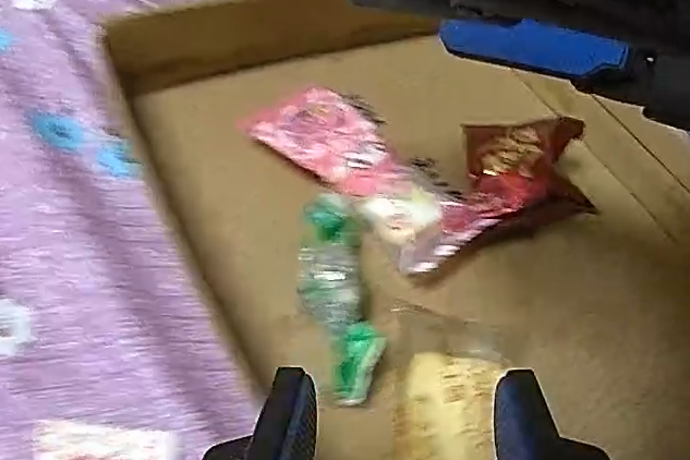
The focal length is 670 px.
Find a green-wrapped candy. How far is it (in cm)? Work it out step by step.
Position in the image: (342, 290)
Endpoints: (303, 307), (367, 294)
Apparent size = √((367 − 303)² + (307 − 294)²) = 65 px
Physical size ≈ 2.1 cm
Distance = focal length × physical size ÷ apparent size = 670 × 2.1 ÷ 65 = 21.6 cm
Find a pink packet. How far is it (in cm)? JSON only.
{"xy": [348, 157], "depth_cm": 24.4}
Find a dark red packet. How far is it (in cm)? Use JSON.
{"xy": [522, 157], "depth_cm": 25.7}
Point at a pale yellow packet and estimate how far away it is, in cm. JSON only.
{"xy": [451, 459], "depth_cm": 18.5}
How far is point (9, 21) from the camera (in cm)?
27.5
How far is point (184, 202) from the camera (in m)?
0.237
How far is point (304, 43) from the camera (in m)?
0.301
